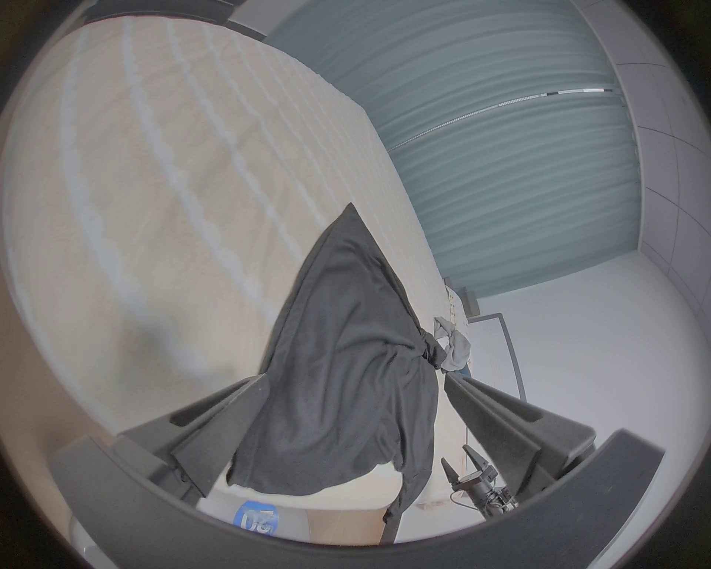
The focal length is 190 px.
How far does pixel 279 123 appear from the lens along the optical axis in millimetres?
227

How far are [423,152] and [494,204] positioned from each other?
0.711m

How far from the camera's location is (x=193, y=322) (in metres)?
0.107

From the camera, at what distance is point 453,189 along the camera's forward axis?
132.2cm

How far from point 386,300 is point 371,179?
38.8 cm

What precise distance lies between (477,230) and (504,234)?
0.264 meters

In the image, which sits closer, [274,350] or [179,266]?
[179,266]

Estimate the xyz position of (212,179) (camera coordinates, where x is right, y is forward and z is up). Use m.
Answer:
(-0.127, 0.135, 0.094)

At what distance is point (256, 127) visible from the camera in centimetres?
18.7

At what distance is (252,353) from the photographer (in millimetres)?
137

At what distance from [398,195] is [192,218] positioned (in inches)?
35.11

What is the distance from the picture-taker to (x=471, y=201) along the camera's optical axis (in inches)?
52.37

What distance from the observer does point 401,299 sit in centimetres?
44.5

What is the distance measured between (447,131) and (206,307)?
5.492 feet

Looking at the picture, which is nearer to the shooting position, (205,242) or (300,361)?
(205,242)

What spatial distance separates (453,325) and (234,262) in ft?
2.812

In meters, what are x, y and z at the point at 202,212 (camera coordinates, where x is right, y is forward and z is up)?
(-0.123, 0.125, 0.058)

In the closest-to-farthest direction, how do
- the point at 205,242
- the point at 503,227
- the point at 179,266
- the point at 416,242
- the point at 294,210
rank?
the point at 179,266
the point at 205,242
the point at 294,210
the point at 416,242
the point at 503,227

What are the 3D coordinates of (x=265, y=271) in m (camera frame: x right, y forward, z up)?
(-0.083, 0.169, 0.012)

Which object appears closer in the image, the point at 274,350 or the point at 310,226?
the point at 274,350

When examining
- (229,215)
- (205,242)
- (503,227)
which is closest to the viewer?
(205,242)

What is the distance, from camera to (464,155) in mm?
1149

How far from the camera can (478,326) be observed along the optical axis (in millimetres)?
1572
